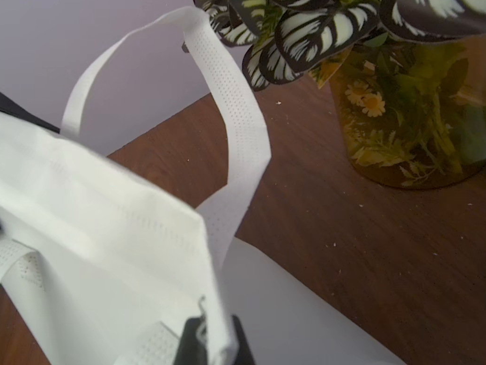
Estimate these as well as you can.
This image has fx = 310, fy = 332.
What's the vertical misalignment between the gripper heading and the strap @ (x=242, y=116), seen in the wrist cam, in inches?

1.2 inches up

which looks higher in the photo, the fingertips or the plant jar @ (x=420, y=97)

the plant jar @ (x=420, y=97)

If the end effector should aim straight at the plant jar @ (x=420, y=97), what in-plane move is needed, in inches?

7.3 inches to the right and 0.5 inches up

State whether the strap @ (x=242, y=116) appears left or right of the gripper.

right

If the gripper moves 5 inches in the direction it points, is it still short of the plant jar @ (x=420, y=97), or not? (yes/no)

yes

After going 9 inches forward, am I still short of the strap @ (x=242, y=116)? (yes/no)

no

